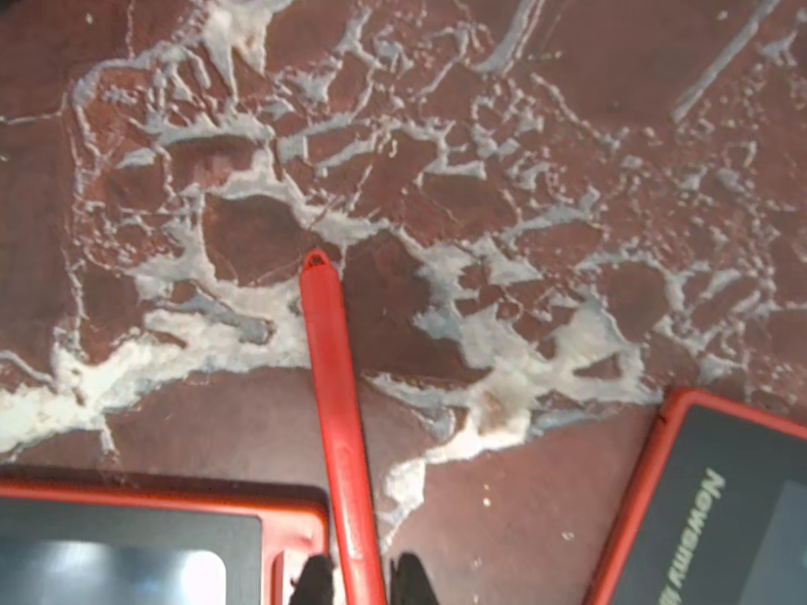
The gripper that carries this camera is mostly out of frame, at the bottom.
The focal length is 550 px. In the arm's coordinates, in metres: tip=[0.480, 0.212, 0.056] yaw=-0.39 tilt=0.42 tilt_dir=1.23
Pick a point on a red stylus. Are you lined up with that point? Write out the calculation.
Red stylus: pixel (334, 381)
Spot straight below the gripper: (365, 495)
Error right in the image ≈ -0.007 m
Error up in the image ≈ 0.025 m
Image right, in the arm's axes = (cos(yaw), sin(yaw)) = (cos(-0.39), sin(-0.39)) = (0.925, -0.380)
Image up, in the arm's axes = (-sin(yaw), cos(yaw)) = (0.380, 0.925)
Move = error right × image right + error up × image up = -0.007 × (0.925, -0.380) + 0.025 × (0.380, 0.925) = (0.003, 0.026) m
Target = tip + move = (0.480, 0.212) + (0.003, 0.026) = (0.483, 0.238) m
Length of the move = √(0.003² + 0.026²) = 0.026 m
Lined up (within 0.02 m)? 0.026 ≥ 0.02, so no
